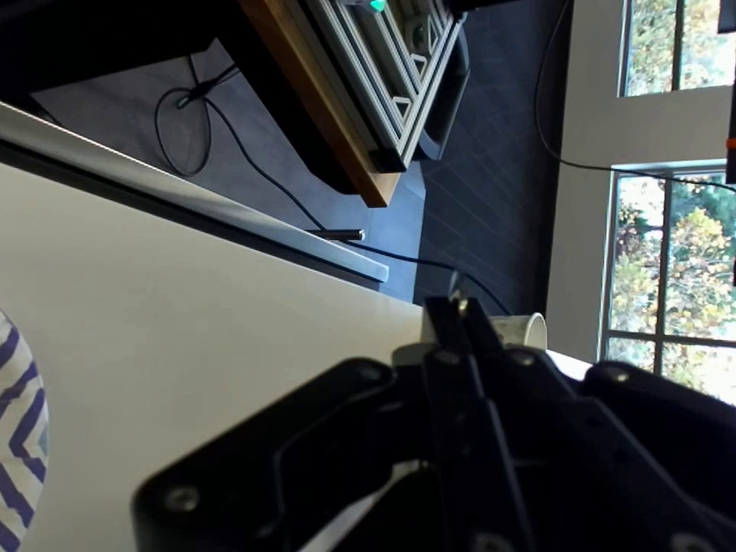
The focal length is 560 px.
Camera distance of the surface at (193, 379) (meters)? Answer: approx. 0.33 meters
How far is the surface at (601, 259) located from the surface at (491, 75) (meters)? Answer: approx. 1.64 meters
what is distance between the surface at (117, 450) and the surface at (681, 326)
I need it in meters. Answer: approx. 4.33 meters
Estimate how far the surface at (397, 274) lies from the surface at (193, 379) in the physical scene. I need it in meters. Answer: approx. 2.08 meters
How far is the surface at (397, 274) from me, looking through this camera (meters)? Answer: approx. 2.40 meters
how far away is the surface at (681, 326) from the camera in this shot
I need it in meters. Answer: approx. 3.95 meters
